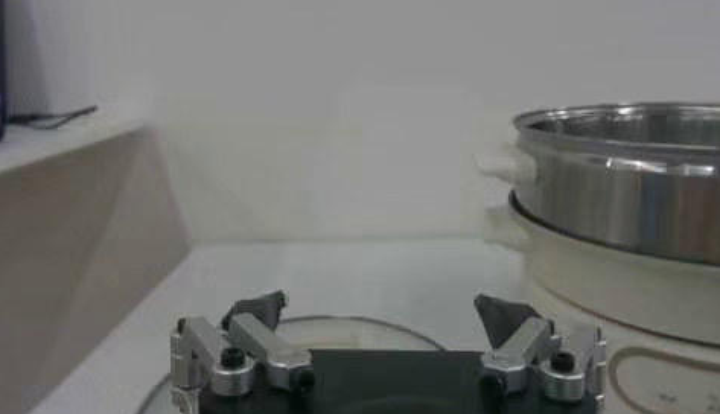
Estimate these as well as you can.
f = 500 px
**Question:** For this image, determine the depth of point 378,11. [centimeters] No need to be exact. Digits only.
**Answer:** 70

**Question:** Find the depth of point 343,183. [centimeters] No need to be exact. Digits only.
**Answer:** 78

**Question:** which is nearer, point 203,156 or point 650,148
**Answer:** point 650,148

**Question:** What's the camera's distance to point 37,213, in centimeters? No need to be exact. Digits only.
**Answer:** 83

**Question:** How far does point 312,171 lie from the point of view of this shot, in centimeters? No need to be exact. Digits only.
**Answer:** 78

